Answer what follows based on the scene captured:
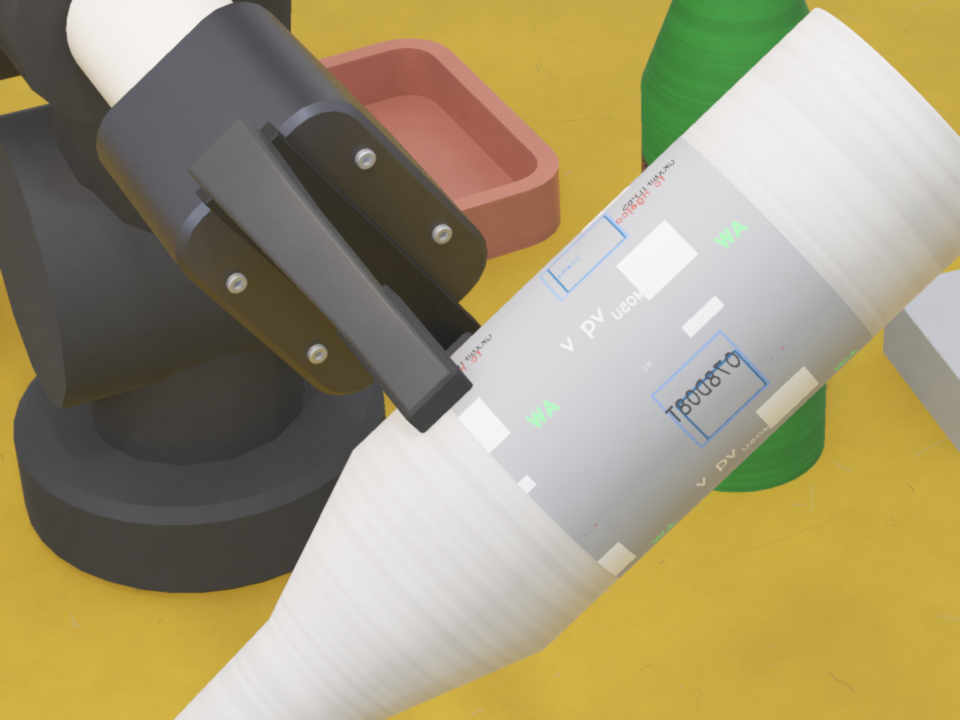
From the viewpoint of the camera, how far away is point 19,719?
2.856ft

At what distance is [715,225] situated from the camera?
594 mm

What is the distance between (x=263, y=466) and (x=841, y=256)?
0.35 metres

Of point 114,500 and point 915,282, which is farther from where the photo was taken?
point 114,500

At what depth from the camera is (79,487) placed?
0.91 m

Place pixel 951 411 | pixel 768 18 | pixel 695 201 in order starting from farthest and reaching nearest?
pixel 951 411, pixel 768 18, pixel 695 201

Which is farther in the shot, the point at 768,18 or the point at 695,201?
the point at 768,18

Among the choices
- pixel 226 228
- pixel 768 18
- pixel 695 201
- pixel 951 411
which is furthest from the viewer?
pixel 951 411

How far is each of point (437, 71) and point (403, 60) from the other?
0.055ft

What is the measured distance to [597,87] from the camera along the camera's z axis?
1163 millimetres

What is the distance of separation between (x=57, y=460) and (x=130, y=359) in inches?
2.57

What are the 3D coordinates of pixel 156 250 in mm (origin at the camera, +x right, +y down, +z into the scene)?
(-96, -32, 853)

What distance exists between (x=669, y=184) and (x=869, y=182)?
0.04m

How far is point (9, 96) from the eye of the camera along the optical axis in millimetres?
1179

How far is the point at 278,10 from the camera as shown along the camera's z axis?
2.667 feet

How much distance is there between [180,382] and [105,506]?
0.05 m

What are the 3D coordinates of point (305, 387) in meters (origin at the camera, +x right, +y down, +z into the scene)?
(-0.057, 0.009, 0.944)

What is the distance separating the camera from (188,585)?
0.91 m

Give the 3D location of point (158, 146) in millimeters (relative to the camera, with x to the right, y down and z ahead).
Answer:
(-77, -51, 688)

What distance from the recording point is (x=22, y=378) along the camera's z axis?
101.6 centimetres

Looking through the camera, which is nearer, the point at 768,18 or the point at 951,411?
the point at 768,18

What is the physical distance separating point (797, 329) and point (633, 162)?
52.3 cm

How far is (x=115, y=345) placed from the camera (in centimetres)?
86.2
